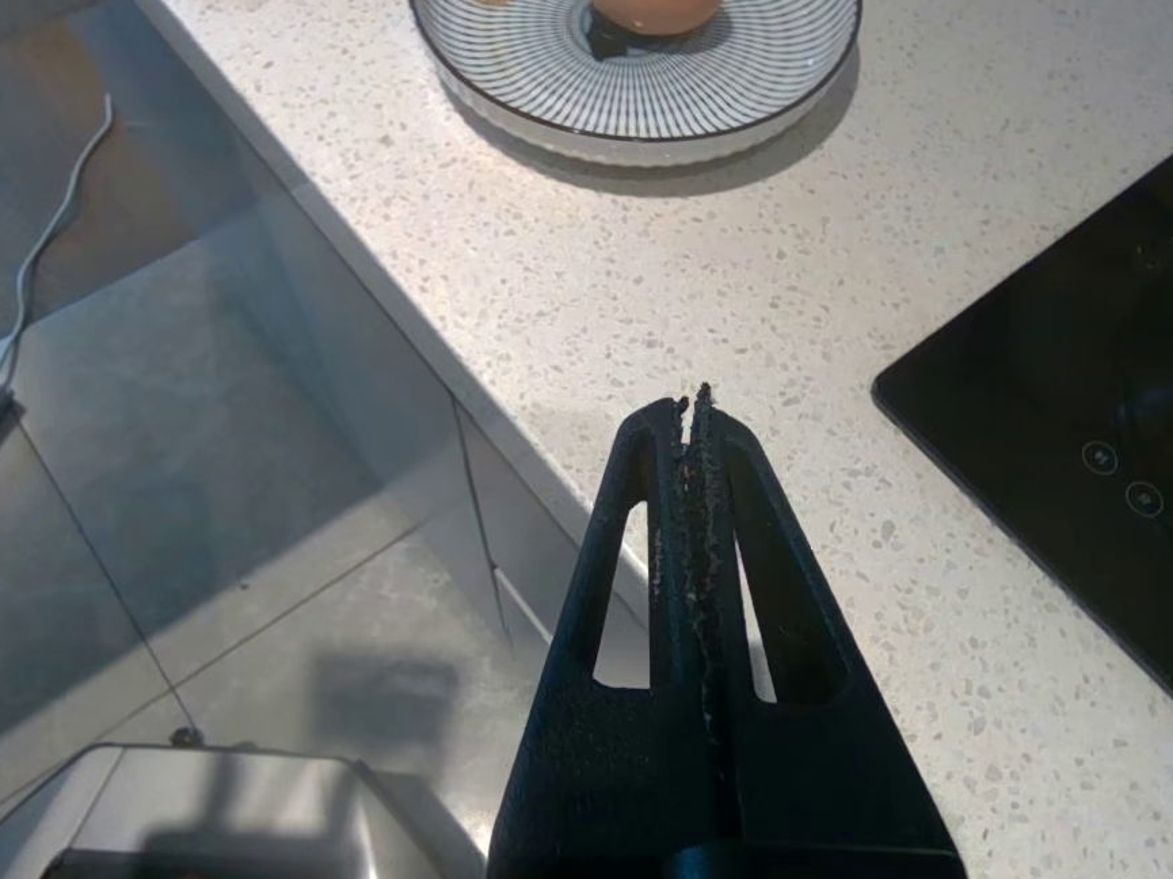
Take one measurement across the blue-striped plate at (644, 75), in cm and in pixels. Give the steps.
Actual span ~ 14.6 cm
Endpoints: (441, 75), (834, 75)
Span in the image = 834 - 441 = 393 px
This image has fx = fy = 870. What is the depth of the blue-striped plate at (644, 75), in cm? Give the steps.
Depth = focal length * actual span / span in the image = 870 * 14.6 / 393 = 32.3 cm
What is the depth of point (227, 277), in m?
1.302
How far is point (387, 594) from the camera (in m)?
1.130
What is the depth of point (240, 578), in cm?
112.4
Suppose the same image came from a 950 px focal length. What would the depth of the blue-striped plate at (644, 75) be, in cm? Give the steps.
Depth = focal length * actual span / span in the image = 950 * 14.6 / 393 = 35.3 cm
